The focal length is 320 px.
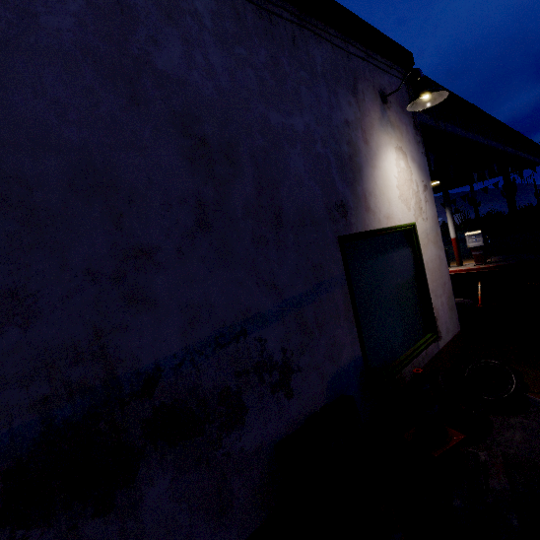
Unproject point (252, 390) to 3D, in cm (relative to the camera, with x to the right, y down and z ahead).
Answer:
(-11, 82, 219)

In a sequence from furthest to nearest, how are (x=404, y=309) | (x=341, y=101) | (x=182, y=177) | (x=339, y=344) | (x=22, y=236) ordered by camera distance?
(x=404, y=309), (x=341, y=101), (x=339, y=344), (x=182, y=177), (x=22, y=236)

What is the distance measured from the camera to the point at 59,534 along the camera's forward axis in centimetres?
147

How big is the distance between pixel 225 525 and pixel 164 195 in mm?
2019

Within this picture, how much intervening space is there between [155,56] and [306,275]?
6.12 feet

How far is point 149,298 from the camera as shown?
1.81m

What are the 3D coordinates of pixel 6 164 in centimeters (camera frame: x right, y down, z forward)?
(-119, -48, 146)

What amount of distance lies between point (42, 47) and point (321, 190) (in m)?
2.13

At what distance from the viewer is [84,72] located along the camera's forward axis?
5.57ft

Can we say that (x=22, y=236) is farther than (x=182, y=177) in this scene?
No

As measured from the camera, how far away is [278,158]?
2.59 m

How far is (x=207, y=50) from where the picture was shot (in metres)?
2.23

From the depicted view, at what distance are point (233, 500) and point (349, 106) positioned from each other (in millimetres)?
3677

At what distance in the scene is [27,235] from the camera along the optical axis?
58.4 inches

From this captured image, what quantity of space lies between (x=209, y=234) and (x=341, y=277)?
1420 mm

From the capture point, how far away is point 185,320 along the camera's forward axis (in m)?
1.93

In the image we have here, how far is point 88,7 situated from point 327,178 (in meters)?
2.09

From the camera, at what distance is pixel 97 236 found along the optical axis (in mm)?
1666

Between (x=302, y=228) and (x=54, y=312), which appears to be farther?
(x=302, y=228)

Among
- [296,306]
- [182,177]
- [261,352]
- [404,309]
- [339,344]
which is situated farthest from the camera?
[404,309]

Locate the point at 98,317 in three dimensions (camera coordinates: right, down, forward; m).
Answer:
(-0.86, 0.24, 1.64)

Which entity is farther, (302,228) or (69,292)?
(302,228)

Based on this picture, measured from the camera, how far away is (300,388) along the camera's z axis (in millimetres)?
2477
